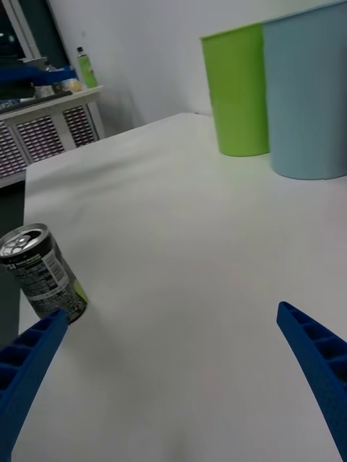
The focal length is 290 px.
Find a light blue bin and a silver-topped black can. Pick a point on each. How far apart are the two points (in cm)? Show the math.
Light blue bin: pixel (306, 66), depth ≈ 35.9 cm
Silver-topped black can: pixel (34, 257), depth ≈ 25.2 cm
Difference in the image plane ≈ 37.8 cm
Depth difference = 35.9 − 25.2 = 10.7 cm
Straight-line distance = √(difference in the image plane² + depth difference²) = √(37.8² + 10.7²) = 39.3 cm
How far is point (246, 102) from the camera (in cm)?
51.7
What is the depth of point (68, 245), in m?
0.441
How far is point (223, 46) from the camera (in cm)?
48.0
